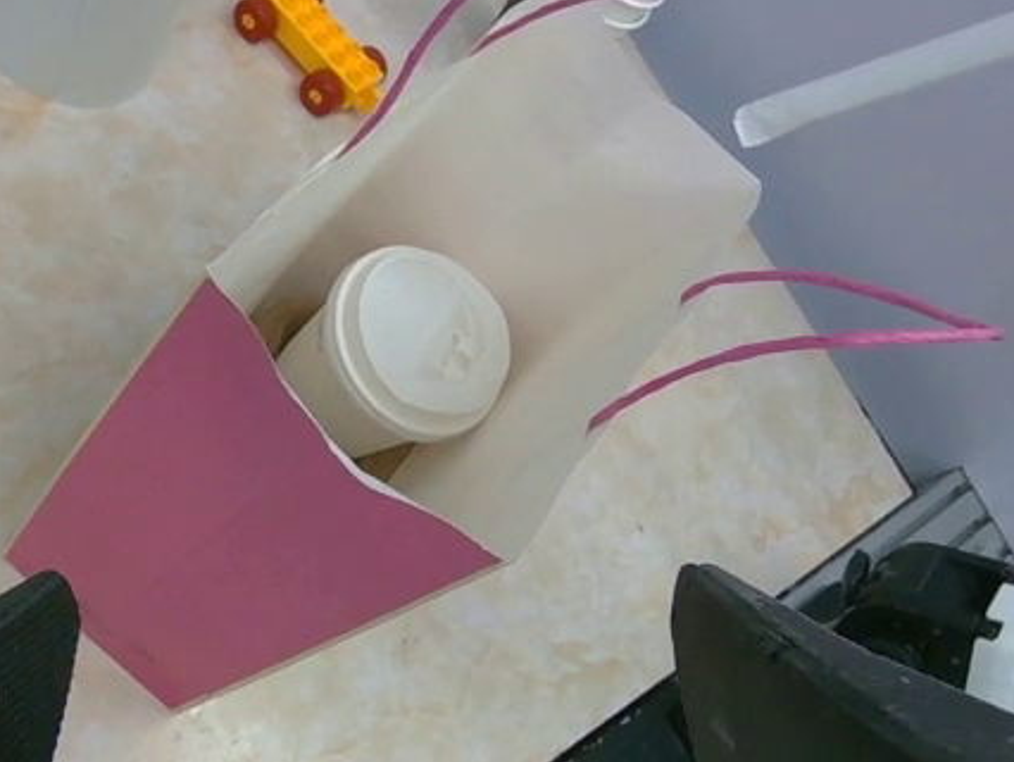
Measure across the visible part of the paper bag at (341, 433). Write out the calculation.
True span: about 32.5 cm
Edges: (124, 665), (661, 95)
Apparent span = sqrt((661 - 124)^2 + (665 - 95)^2) = 783 px
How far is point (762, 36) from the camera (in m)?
0.840
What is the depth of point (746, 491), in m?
0.720
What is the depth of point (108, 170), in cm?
57.9
